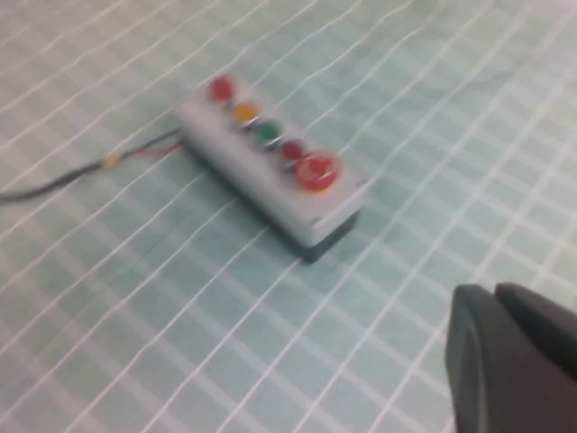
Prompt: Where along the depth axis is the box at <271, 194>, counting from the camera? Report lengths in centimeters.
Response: It's roughly 48 cm from the lens.

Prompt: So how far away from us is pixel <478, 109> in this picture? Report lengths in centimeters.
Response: Around 62 cm.

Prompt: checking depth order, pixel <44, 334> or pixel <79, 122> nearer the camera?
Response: Pixel <44, 334>, I think.

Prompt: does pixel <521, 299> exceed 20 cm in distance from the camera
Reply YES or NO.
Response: NO

